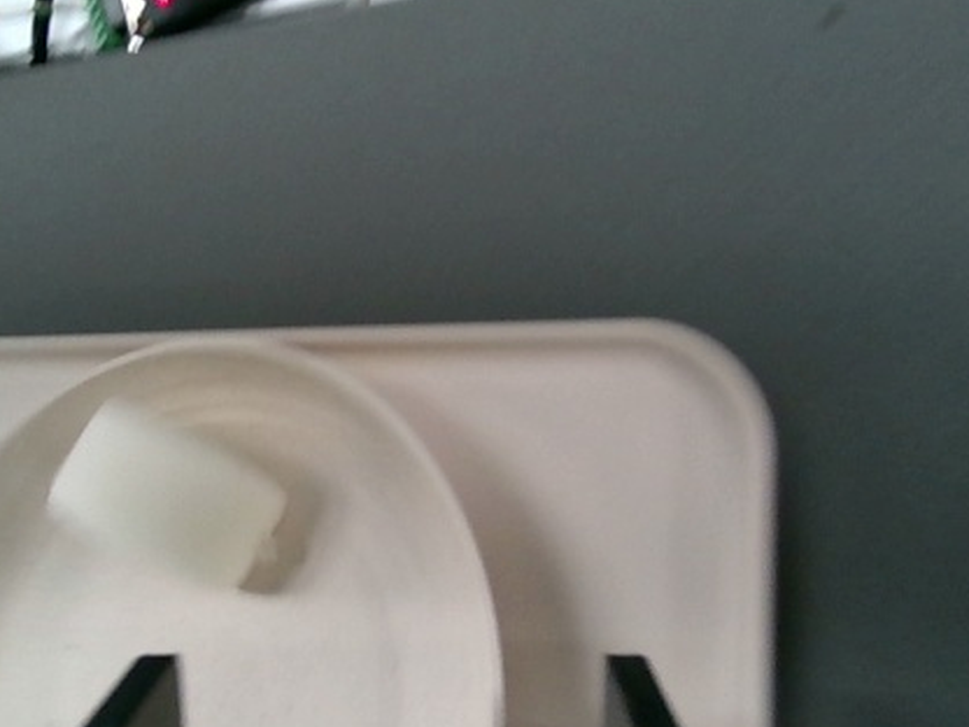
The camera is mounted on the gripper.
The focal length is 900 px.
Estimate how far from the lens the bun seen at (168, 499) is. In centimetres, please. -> 28.0
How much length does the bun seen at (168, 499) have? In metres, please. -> 0.072
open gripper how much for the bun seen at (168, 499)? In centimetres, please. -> 3.9
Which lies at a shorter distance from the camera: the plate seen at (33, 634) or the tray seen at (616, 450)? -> tray
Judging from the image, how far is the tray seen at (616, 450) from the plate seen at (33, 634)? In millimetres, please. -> 202
